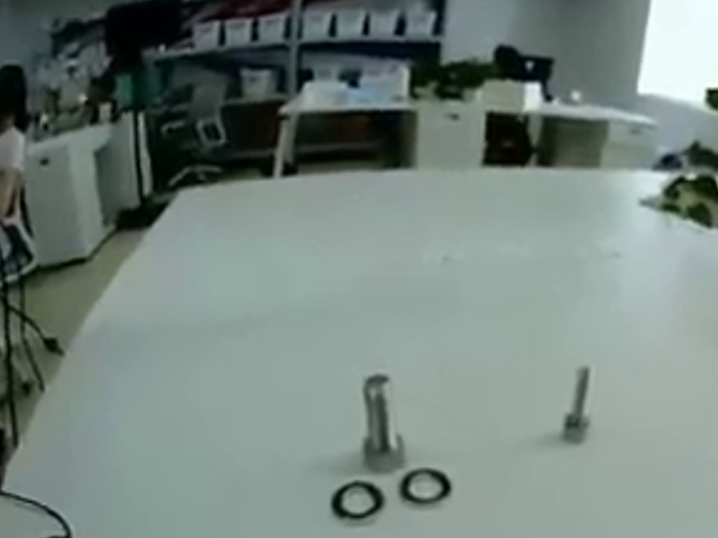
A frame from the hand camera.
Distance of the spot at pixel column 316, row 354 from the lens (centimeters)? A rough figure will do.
51 cm.
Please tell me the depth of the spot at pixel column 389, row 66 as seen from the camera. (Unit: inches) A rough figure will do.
211 in.
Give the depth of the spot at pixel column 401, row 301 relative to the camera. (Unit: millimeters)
606 mm.
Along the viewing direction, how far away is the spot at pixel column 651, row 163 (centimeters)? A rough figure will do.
317 cm.
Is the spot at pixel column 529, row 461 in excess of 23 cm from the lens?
Yep.
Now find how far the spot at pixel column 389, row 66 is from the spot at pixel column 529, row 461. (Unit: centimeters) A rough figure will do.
550 cm.
